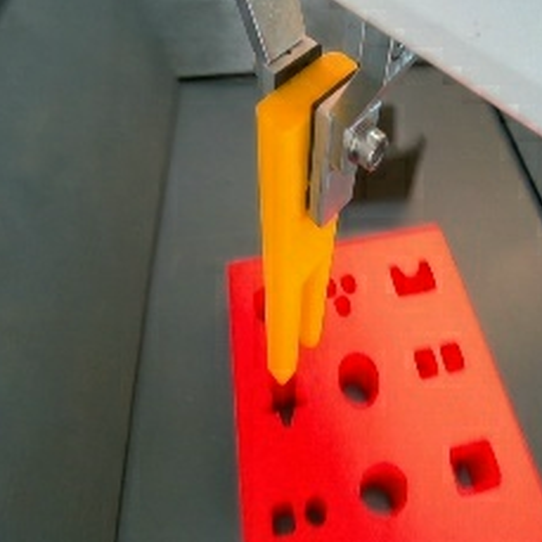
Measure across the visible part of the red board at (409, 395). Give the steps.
True span ~ 22.6 cm
Endpoints: (238, 405), (502, 390)
Span in the image = sqrt((502 - 238)**2 + (405 - 390)**2) = 264 px
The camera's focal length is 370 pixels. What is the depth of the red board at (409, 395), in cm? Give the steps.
Depth = focal length * true span / span in the image = 370 * 22.6 / 264 = 31.7 cm
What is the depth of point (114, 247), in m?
0.402
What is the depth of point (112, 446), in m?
0.330
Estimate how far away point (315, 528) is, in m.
0.270
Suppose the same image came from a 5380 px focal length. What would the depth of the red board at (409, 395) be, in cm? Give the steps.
Depth = focal length * true span / span in the image = 5380 * 22.6 / 264 = 460.6 cm
